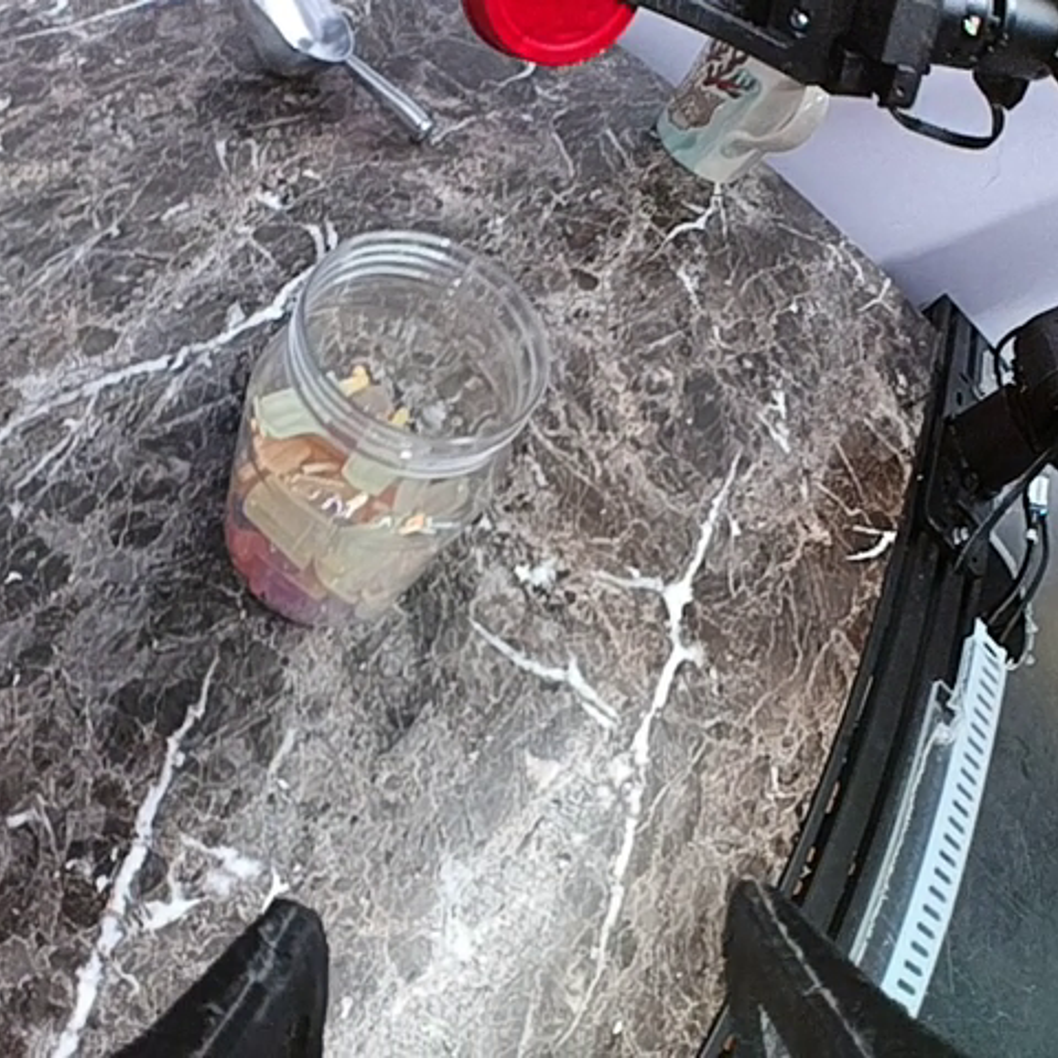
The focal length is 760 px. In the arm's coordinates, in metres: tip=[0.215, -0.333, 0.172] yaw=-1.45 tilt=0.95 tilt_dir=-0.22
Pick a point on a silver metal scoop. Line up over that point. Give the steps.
Silver metal scoop: pixel (296, 34)
Spot straight below the gripper: (318, 895)
Offset right in the image ≈ -0.073 m
Offset up in the image ≈ 0.392 m
Image right, in the arm's axes = (cos(yaw), sin(yaw)) = (cos(-1.45), sin(-1.45)) = (0.121, -0.993)
Image up, in the arm's axes = (-sin(yaw), cos(yaw)) = (0.993, 0.121)
Move = offset right × image right + offset up × image up = -0.073 × (0.121, -0.993) + 0.392 × (0.993, 0.121) = (0.380, 0.120) m
New position = tip + move = (0.215, -0.333) + (0.380, 0.120) = (0.595, -0.213) m
Length of the move = √(0.380² + 0.120²) = 0.398 m
Lined up already (within 0.02 m)? 0.398 ≥ 0.02, so no
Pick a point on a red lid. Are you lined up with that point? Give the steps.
Red lid: pixel (541, 31)
Spot straight below the gripper: (318, 895)
Offset right in the image ≈ 0.011 m
Offset up in the image ≈ 0.242 m
Image right, in the arm's axes = (cos(yaw), sin(yaw)) = (cos(-1.45), sin(-1.45)) = (0.121, -0.993)
Image up, in the arm's axes = (-sin(yaw), cos(yaw)) = (0.993, 0.121)
Move = offset right × image right + offset up × image up = 0.011 × (0.121, -0.993) + 0.242 × (0.993, 0.121) = (0.242, 0.018) m
New position = tip + move = (0.215, -0.333) + (0.242, 0.018) = (0.457, -0.315) m
Length of the move = √(0.242² + 0.018²) = 0.243 m
Lined up (within 0.02 m)? 0.243 ≥ 0.02, so no
